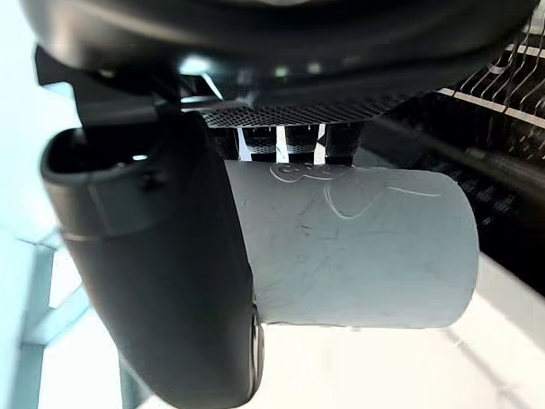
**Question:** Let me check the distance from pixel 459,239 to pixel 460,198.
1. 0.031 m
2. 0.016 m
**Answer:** 2. 0.016 m

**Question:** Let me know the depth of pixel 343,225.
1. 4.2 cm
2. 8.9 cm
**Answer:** 2. 8.9 cm

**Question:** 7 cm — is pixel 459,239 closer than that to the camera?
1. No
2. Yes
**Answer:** 1. No

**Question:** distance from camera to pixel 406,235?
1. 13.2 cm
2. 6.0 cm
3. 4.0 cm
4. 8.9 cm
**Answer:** 4. 8.9 cm

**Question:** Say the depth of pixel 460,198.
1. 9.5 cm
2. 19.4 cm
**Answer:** 1. 9.5 cm

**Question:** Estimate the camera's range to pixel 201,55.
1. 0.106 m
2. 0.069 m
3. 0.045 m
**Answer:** 3. 0.045 m

